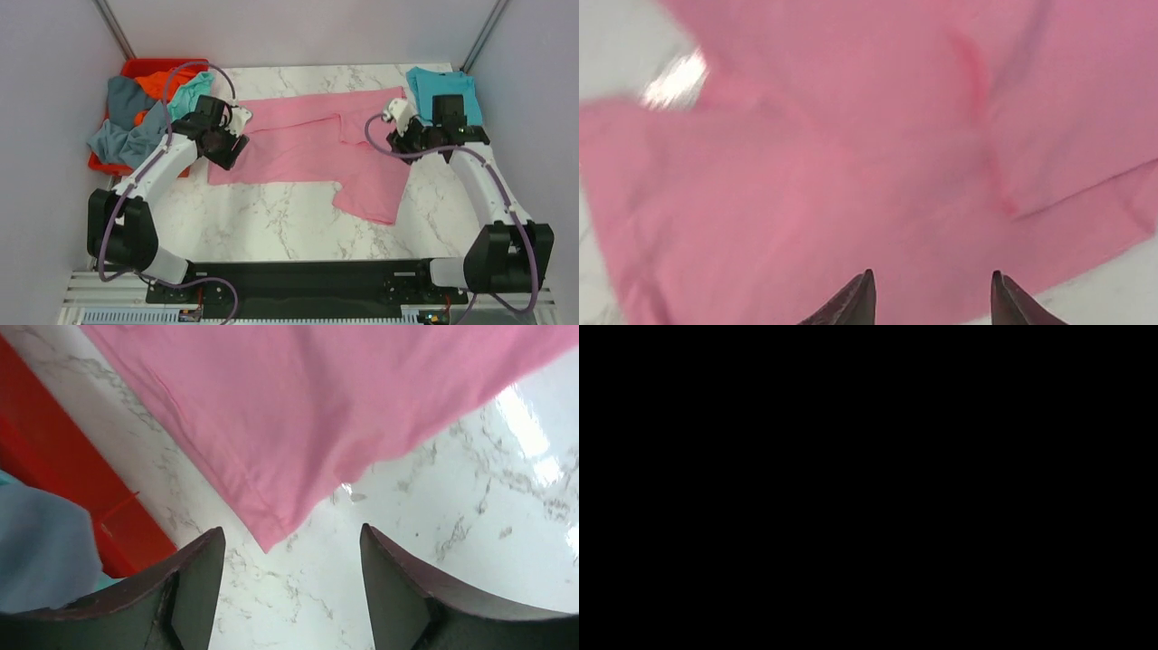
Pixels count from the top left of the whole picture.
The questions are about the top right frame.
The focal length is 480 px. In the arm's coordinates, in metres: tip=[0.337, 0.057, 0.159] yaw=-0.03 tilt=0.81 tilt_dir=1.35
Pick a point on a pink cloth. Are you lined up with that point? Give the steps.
Pink cloth: pixel (855, 153)
Where the gripper would land if lowered straight down: (886, 243)
Gap right in the picture ~ -0.018 m
Gap up in the picture ~ 0.055 m
Picture right, in the arm's axes = (cos(yaw), sin(yaw)) = (cos(-0.03), sin(-0.03)) = (1.000, -0.030)
Picture up, in the arm's axes = (-sin(yaw), cos(yaw)) = (0.030, 1.000)
Move = gap right * picture right + gap up * picture up = -0.018 * (1.000, -0.030) + 0.055 * (0.030, 1.000) = (-0.016, 0.056) m
Goal = tip + move = (0.337, 0.057) + (-0.016, 0.056) = (0.321, 0.113) m
Length of the move = sqrt((-0.016)**2 + 0.056**2) = 0.058 m
Lined up (within 0.02 m)? 0.058 >= 0.02, so no
